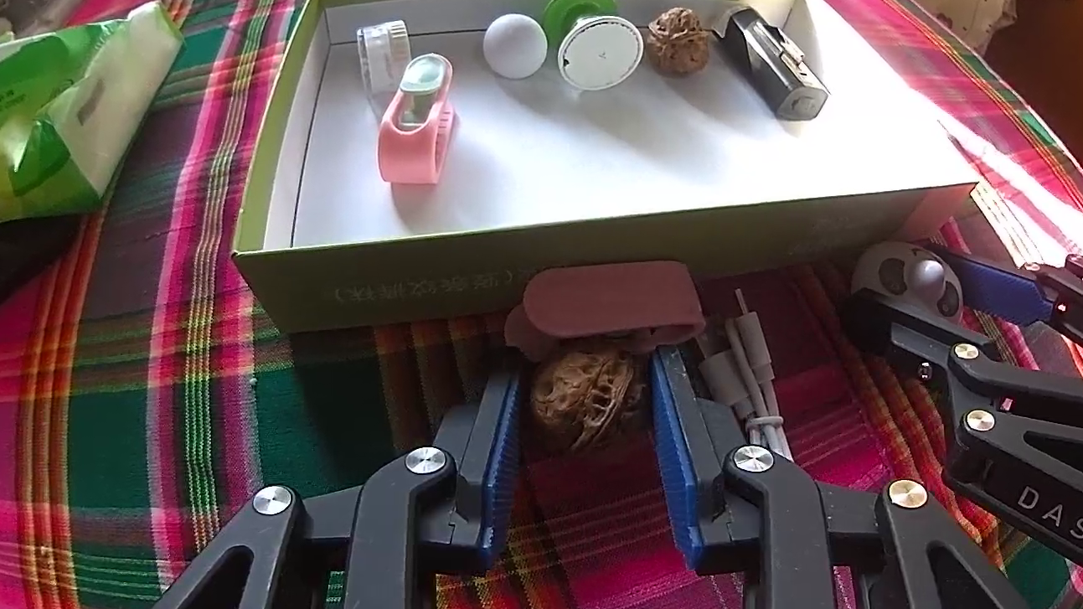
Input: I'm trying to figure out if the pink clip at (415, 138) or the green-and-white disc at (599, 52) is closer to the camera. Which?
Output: the pink clip
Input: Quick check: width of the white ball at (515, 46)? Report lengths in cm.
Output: 2.5 centimetres
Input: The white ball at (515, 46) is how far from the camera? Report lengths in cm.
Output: 18.7 centimetres
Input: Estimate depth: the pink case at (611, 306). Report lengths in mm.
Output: 119 millimetres
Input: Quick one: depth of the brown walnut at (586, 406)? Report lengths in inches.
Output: 4.0 inches
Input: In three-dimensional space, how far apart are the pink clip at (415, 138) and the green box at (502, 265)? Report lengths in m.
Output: 0.053 metres
